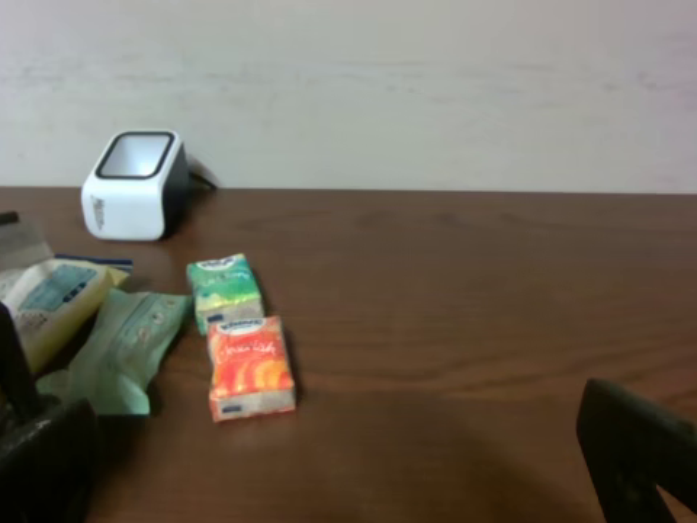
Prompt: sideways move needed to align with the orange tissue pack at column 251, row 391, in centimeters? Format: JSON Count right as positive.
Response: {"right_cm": -4.7}

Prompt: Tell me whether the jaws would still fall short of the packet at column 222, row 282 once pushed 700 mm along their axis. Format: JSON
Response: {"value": false}

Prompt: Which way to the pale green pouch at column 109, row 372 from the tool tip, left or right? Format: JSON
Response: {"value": "left"}

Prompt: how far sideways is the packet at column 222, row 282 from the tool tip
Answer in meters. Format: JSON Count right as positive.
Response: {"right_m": -0.086}

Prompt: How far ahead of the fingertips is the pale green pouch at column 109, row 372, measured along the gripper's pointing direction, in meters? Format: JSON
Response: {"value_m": 0.164}

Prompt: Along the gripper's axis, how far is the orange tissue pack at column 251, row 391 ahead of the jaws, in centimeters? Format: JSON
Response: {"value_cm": 15.6}

